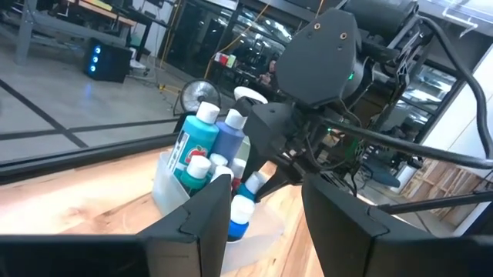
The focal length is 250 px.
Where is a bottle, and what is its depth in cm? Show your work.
Pixel: (197, 135)
Edge pixels: (178, 134), (210, 148)
Span in pixels = sqrt((210 - 178)^2 + (148 - 134)^2) = 35 px
Physical span: about 4.7 cm
Distance = focal length * physical span / span in pixels = 250 * 4.7 / 35 = 33.6 cm
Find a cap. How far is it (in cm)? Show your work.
Pixel: (208, 111)
Edge pixels: (198, 108), (216, 116)
Span in pixels = sqrt((216 - 198)^2 + (116 - 108)^2) = 20 px
Physical span: about 2.7 cm
Distance = focal length * physical span / span in pixels = 250 * 2.7 / 20 = 33.8 cm
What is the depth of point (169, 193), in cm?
33.8
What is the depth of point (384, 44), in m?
0.246
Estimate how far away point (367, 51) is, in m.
0.237
